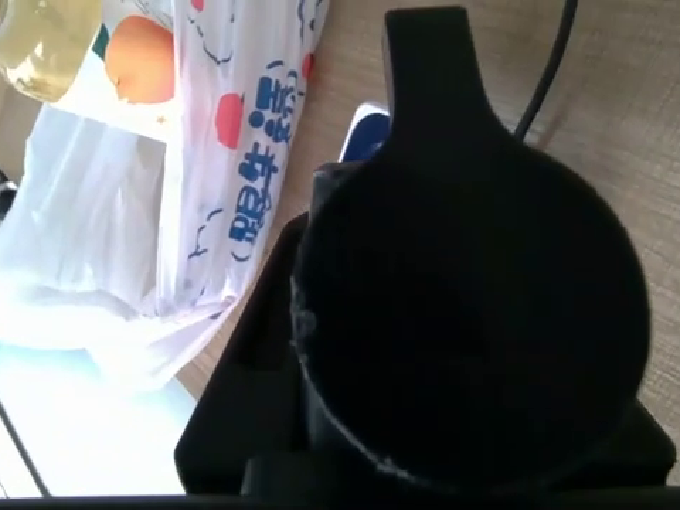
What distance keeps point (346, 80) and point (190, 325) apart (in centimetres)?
16.5

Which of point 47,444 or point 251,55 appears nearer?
point 251,55

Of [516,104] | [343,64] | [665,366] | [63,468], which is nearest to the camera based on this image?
[665,366]

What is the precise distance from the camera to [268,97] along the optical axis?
24.4 centimetres

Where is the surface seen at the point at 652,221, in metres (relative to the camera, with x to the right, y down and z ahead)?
(0.114, -0.012, 0.167)

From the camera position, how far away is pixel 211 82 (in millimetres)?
219

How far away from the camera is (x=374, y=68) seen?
249 millimetres

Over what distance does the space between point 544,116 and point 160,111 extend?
182 millimetres

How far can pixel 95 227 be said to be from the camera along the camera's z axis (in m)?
0.31

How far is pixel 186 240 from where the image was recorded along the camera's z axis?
0.768 feet

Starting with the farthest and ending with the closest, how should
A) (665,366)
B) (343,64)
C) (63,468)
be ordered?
(63,468) → (343,64) → (665,366)

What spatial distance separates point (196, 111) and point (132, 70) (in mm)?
34

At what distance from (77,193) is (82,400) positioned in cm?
172.8

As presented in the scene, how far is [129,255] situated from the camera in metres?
0.32

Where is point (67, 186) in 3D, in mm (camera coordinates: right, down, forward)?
(-180, -46, 307)

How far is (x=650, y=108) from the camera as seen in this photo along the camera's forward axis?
0.17 meters

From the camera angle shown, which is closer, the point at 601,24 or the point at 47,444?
the point at 601,24

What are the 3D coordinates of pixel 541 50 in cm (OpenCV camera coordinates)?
(8.8, -8.9, 19.9)

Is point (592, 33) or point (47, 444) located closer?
point (592, 33)

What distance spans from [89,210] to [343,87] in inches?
7.46

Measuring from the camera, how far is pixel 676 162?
16.5 cm

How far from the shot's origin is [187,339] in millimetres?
272

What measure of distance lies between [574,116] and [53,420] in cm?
217.1
